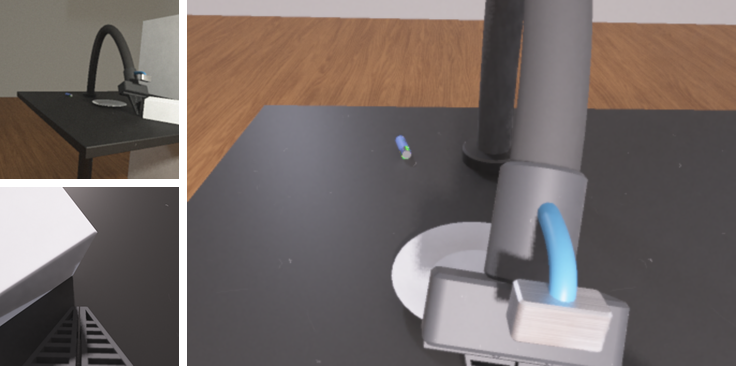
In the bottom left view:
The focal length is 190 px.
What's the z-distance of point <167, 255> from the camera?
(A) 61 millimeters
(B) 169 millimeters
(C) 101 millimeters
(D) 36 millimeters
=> B
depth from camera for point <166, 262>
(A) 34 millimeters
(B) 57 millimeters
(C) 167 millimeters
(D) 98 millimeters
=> C
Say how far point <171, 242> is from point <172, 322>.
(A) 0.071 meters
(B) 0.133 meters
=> A
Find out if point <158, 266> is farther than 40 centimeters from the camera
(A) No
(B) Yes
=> A
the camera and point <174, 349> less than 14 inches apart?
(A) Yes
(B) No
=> A
